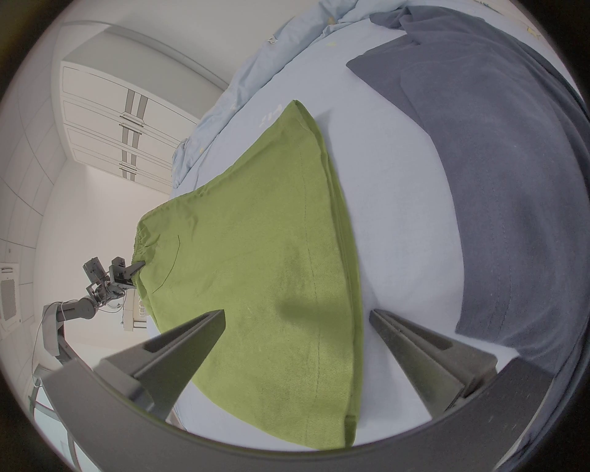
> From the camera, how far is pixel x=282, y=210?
4.9 inches
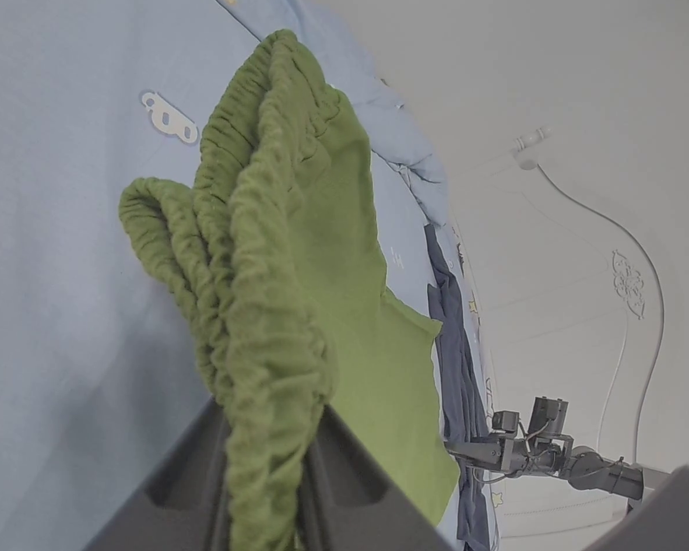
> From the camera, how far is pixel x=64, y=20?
3.8 inches
